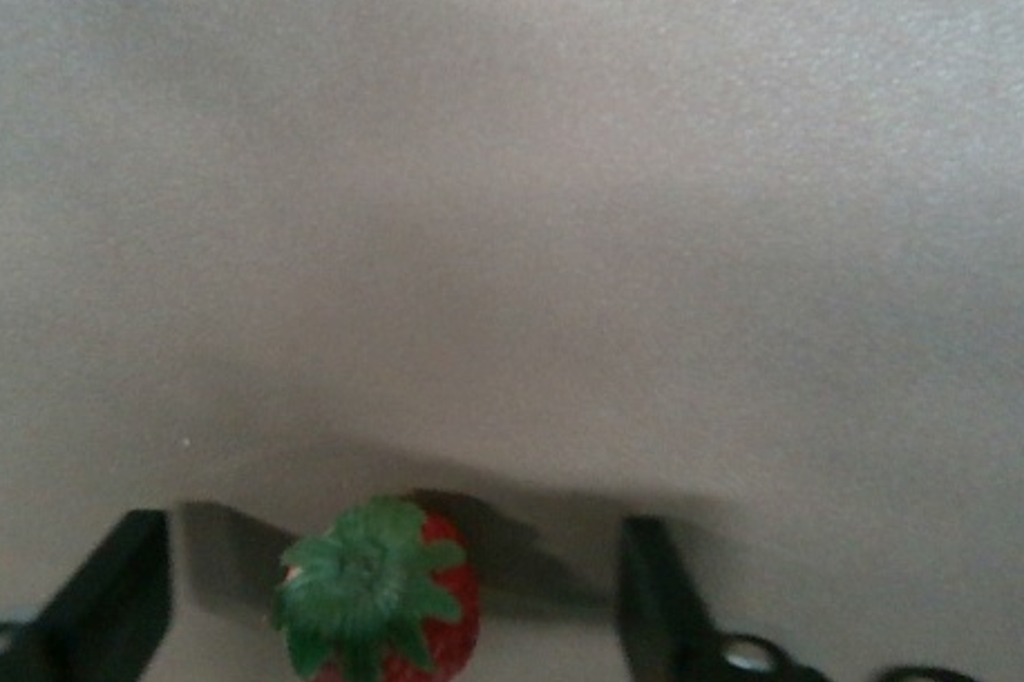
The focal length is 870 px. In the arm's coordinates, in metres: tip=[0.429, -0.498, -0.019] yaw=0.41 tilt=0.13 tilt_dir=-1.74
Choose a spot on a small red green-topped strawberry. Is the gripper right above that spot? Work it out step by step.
Small red green-topped strawberry: pixel (376, 604)
Spot straight below the gripper: (395, 574)
Offset right in the image ≈ 0.003 m
Offset up in the image ≈ 0.016 m, ignoring height (the point only appears below the landing spot because of the viewpoint)
Image right, in the arm's axes = (cos(yaw), sin(yaw)) = (cos(0.41), sin(0.41)) = (0.917, 0.399)
Image up, in the arm's axes = (-sin(yaw), cos(yaw)) = (-0.399, 0.917)
Move = offset right × image right + offset up × image up = 0.003 × (0.917, 0.399) + 0.016 × (-0.399, 0.917) = (-0.004, 0.016) m
New position = tip + move = (0.429, -0.498) + (-0.004, 0.016) = (0.425, -0.482) m
Length of the move = √((-0.004)² + 0.016²) = 0.016 m
Lined up (within 0.02 m)? 0.016 < 0.02, so yes
